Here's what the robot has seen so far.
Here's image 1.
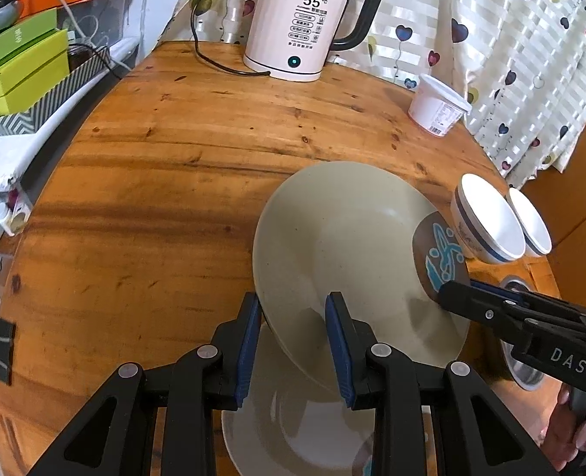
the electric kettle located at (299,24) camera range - 30.5 cm.
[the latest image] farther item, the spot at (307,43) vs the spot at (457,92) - The spot at (457,92).
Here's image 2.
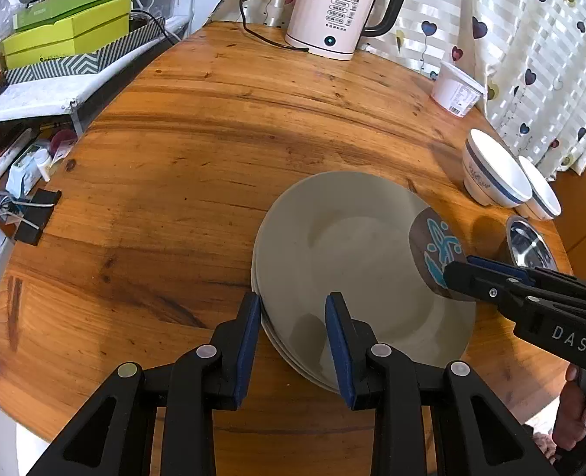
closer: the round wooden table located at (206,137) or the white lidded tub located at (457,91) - The round wooden table.
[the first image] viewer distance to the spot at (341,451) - 12.7 cm.
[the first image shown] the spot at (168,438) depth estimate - 4.2 cm.
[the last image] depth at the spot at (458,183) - 28.8 cm.
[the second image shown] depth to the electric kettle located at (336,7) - 33.1 cm.
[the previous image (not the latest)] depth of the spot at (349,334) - 8.9 cm.
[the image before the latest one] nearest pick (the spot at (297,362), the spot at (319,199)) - The spot at (297,362).
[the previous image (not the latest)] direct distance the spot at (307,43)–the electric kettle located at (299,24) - 3.8 cm.
